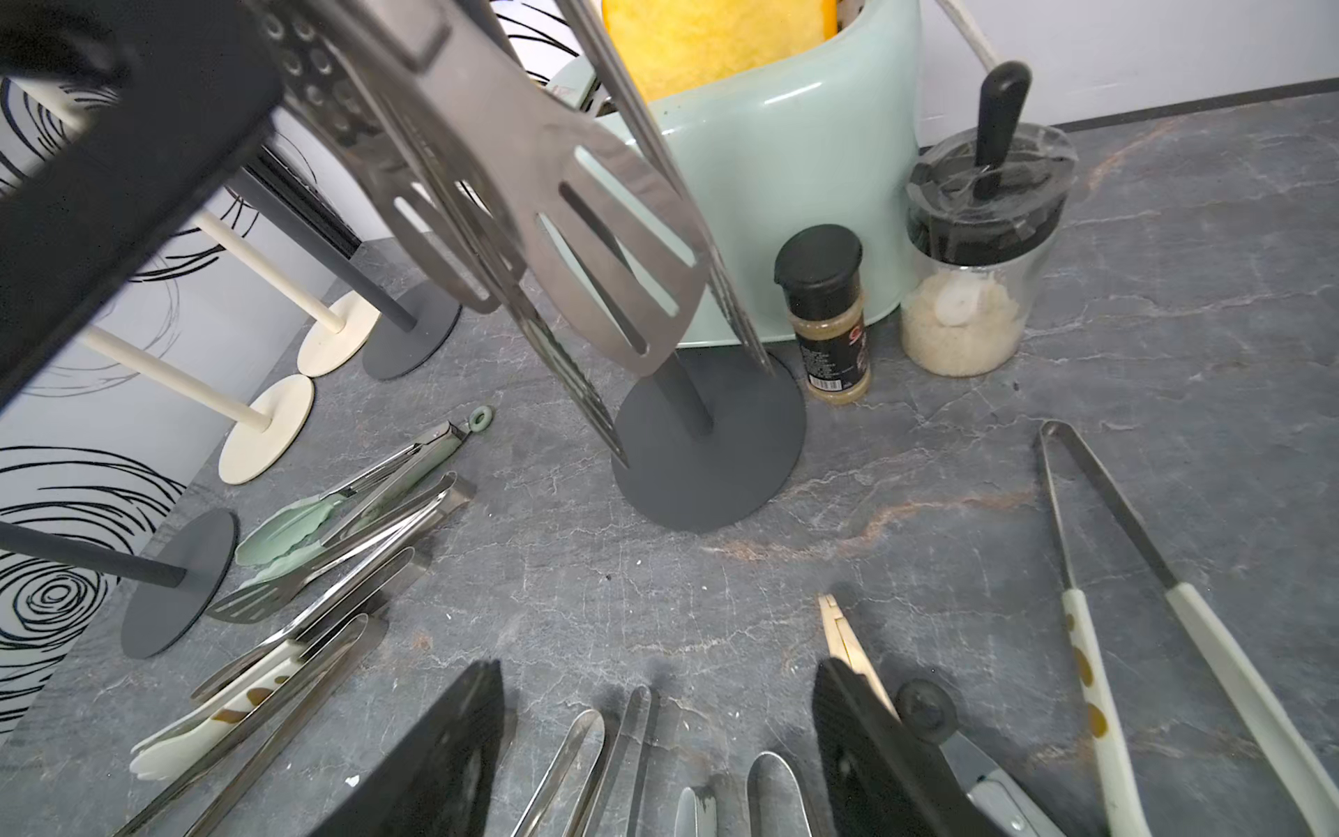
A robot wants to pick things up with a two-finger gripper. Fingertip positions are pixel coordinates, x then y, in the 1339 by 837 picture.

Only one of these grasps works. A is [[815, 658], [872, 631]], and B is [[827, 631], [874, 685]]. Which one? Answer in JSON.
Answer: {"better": "A", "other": "finger_hits_object"}

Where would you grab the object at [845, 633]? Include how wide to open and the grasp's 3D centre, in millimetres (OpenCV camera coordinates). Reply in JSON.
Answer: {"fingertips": [[810, 658], [872, 624]], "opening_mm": 35, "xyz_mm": [93, 105, 234]}

